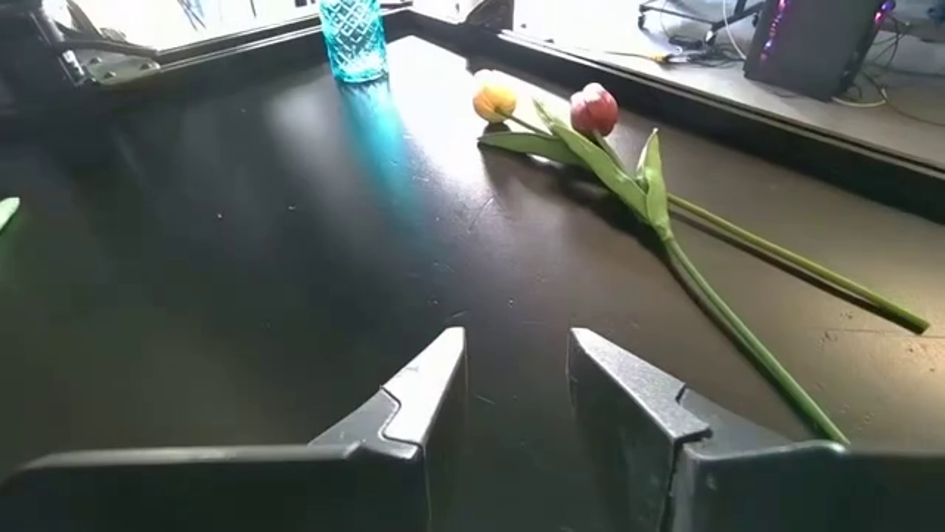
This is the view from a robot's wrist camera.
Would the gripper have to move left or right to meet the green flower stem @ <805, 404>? right
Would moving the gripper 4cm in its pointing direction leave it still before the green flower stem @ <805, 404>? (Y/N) Y
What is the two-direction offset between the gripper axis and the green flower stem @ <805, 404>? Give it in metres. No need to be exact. right: 0.12, down: 0.06
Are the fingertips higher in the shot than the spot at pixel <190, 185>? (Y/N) N
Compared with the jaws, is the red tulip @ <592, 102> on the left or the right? right
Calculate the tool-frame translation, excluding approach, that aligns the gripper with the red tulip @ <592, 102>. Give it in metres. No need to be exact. right: 0.07, up: 0.04
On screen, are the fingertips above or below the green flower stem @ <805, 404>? above
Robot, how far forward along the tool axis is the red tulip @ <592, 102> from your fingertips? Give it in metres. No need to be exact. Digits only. 0.26
